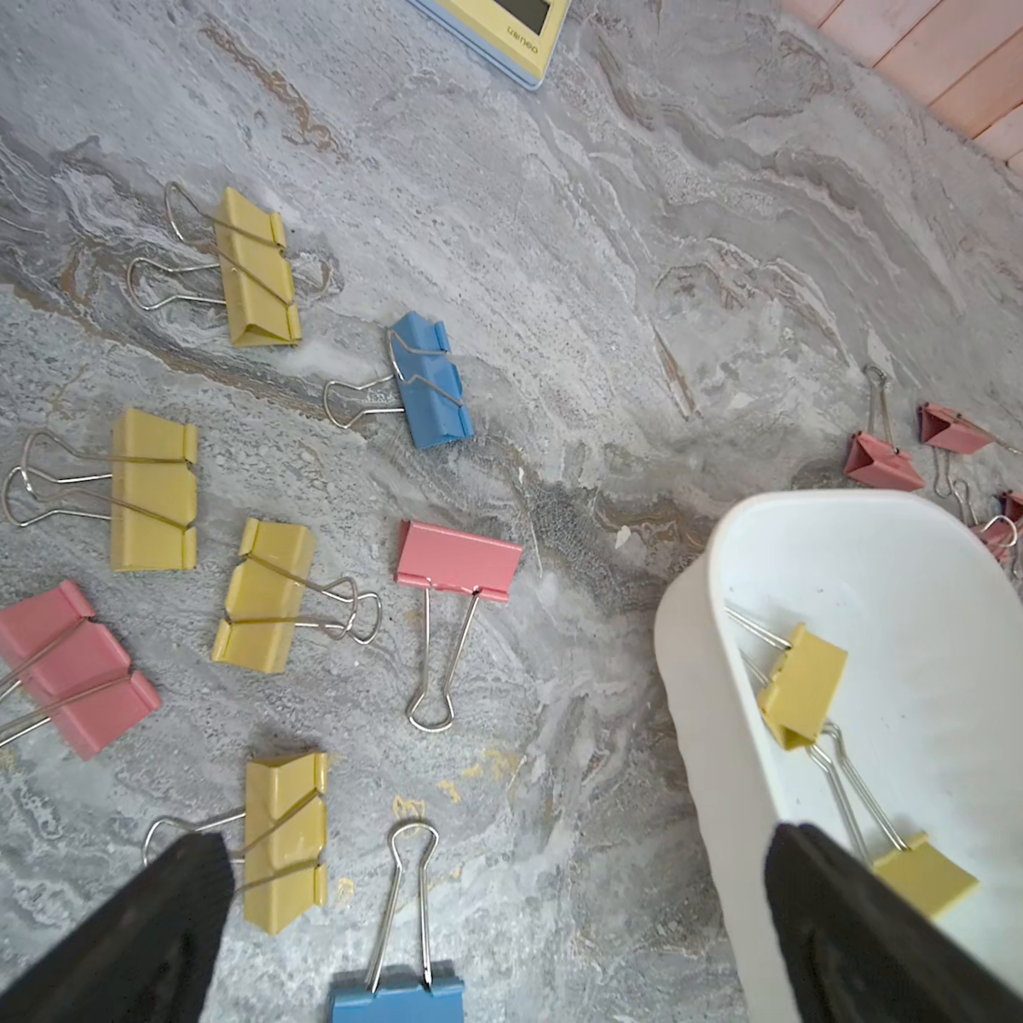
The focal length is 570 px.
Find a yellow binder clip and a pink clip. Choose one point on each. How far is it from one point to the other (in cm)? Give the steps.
Yellow binder clip: pixel (151, 499), depth ~ 19.6 cm
Pink clip: pixel (89, 658), depth ~ 18.6 cm
Offset across the image ~ 5.1 cm
Depth offset = 19.6 - 18.6 = 1.0 cm
Straight-line distance = sqrt(offset across the image**2 + depth offset**2) = sqrt(5.1**2 + 1.0**2) = 5.2 cm
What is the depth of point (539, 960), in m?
0.24
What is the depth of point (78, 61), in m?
0.21
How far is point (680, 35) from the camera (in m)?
0.35
